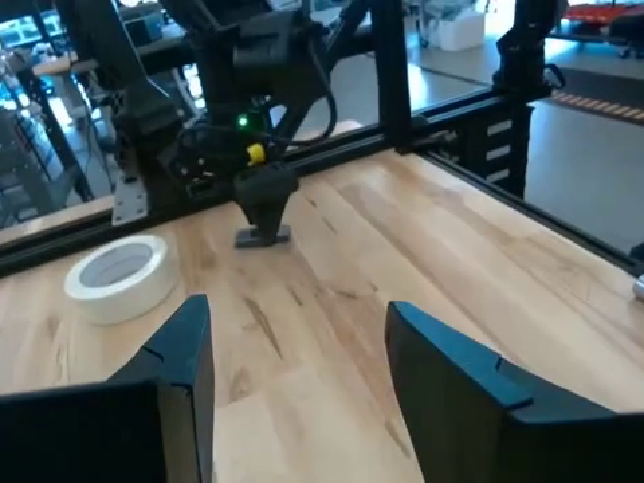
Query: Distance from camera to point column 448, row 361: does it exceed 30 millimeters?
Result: yes
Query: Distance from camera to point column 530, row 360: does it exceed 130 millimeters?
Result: yes
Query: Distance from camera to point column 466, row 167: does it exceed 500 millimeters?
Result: yes
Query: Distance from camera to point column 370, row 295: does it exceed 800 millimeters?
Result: no
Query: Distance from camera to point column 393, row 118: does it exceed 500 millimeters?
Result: yes
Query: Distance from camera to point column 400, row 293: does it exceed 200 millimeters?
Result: yes
